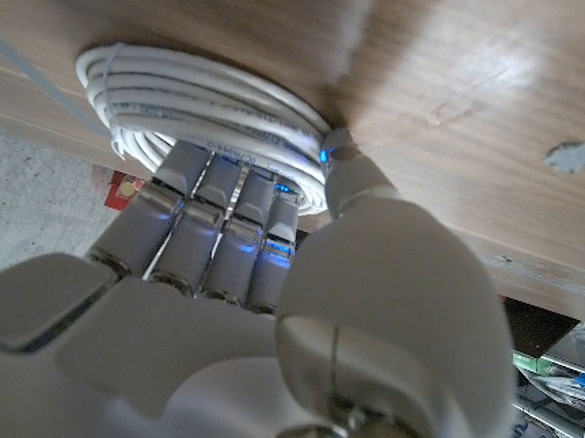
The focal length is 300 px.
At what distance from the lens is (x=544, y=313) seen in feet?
2.705

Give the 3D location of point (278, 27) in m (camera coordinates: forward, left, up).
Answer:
(0.095, 0.005, 0.055)

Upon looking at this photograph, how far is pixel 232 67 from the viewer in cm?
11.2

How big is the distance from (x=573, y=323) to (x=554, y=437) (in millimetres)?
1584

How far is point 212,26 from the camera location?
0.102 meters

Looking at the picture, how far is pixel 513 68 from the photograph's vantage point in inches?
3.45

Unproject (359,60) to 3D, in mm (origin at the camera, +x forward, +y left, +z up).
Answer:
(99, -21, 47)

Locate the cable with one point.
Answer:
[185,94]

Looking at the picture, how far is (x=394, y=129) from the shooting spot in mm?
134

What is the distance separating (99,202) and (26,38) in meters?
0.794

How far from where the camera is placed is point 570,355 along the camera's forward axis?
1.756 metres

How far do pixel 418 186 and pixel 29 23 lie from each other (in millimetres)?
214

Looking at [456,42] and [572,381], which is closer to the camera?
[456,42]

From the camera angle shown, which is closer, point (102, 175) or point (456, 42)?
point (456, 42)

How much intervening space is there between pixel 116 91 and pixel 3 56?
121 millimetres

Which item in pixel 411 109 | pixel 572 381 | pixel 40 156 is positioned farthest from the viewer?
pixel 572 381

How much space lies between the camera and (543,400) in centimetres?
194.3

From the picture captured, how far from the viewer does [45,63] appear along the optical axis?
0.539 ft
